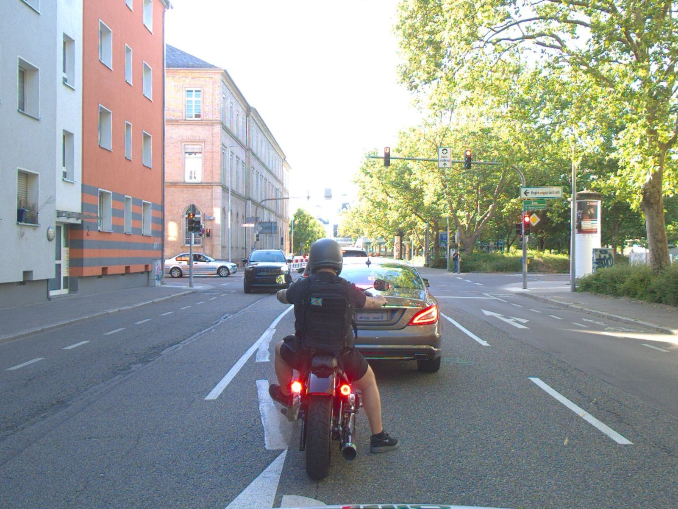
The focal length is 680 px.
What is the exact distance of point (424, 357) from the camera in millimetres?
8100

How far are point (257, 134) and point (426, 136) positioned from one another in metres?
20.0

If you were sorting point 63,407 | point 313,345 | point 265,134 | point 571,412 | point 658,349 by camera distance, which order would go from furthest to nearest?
point 265,134
point 658,349
point 63,407
point 571,412
point 313,345

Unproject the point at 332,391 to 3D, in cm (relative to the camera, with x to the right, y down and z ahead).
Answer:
(-4, 86, 450)

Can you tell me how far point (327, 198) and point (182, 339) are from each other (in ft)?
131

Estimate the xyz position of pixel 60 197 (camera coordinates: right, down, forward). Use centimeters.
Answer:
(-821, -161, 2043)

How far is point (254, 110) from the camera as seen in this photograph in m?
60.7

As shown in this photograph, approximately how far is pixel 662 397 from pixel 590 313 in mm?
11805

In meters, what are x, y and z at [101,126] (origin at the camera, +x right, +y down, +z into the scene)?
(-8.49, -4.35, 24.67)

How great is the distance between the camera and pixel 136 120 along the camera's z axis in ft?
90.1

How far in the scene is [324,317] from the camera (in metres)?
4.79

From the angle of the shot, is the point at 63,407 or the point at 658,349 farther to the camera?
the point at 658,349

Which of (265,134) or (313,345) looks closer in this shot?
(313,345)

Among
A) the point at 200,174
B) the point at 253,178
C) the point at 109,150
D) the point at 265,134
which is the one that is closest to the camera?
the point at 109,150

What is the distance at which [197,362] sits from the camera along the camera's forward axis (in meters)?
9.76

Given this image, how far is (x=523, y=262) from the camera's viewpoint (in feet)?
165

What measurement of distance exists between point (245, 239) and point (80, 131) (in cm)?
3822

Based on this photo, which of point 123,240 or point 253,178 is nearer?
point 123,240

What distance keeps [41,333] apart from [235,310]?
18.9ft

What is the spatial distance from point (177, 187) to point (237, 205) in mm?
7920

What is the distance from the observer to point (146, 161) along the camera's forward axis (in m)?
29.7

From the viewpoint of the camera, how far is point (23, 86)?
61.5 ft

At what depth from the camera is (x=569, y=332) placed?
1374 cm
